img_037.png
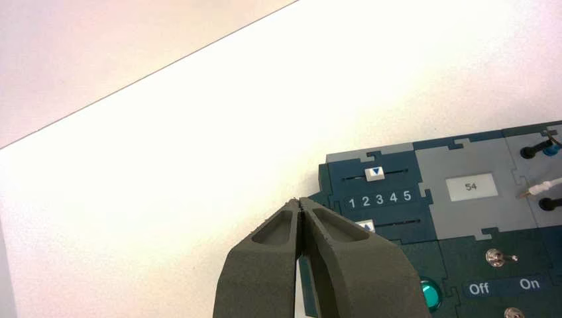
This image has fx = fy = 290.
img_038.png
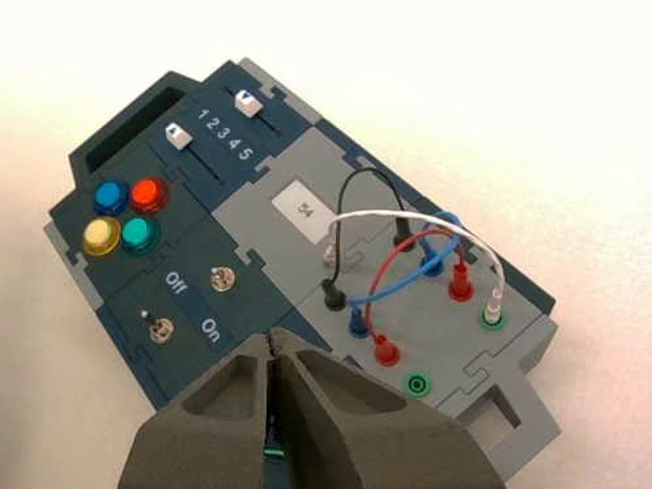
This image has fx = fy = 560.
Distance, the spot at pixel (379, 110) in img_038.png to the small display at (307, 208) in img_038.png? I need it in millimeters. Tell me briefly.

Somewhere around 176mm.

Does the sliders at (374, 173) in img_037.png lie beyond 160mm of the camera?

Yes.

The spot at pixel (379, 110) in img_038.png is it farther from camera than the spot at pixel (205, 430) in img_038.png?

Yes.

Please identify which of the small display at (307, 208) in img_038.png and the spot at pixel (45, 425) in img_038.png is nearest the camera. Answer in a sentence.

The small display at (307, 208) in img_038.png is nearer.

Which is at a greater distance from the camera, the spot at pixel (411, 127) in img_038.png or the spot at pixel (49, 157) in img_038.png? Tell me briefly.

Probably the spot at pixel (49, 157) in img_038.png.

